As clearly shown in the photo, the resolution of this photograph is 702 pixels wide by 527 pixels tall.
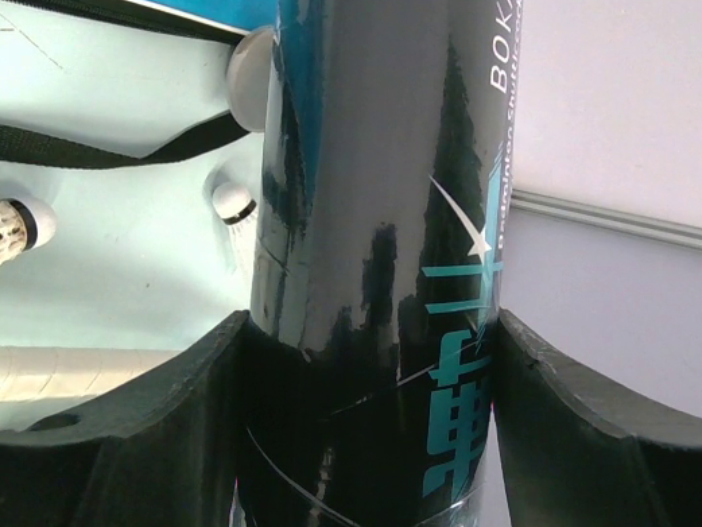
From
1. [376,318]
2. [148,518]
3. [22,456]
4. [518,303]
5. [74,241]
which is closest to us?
[22,456]

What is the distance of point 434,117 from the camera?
109 mm

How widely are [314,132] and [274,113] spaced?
0.015 metres

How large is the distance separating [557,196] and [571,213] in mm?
42

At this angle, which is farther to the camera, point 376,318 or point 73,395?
point 73,395

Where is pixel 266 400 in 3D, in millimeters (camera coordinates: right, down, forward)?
(-19, 31, 119)

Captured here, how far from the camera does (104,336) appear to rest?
0.337 meters

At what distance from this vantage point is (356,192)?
0.361 ft

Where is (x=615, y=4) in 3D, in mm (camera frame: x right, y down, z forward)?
(279, -274, 538)

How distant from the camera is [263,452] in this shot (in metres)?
0.119

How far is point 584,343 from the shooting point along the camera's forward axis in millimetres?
845

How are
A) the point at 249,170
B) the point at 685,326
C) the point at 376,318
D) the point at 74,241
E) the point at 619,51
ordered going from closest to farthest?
the point at 376,318 → the point at 74,241 → the point at 249,170 → the point at 619,51 → the point at 685,326

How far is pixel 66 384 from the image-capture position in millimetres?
271

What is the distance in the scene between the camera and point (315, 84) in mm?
113

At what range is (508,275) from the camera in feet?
3.089

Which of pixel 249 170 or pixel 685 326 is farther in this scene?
pixel 685 326

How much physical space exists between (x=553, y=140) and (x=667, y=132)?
6.55 inches

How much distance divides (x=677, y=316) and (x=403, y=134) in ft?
2.856

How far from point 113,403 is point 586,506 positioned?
7.6 centimetres

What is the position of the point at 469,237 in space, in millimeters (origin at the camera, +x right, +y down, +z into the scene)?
(26, -6, 115)

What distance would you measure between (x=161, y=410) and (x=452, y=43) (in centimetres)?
8.9

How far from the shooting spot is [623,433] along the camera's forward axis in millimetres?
67

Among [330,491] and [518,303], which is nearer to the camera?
[330,491]
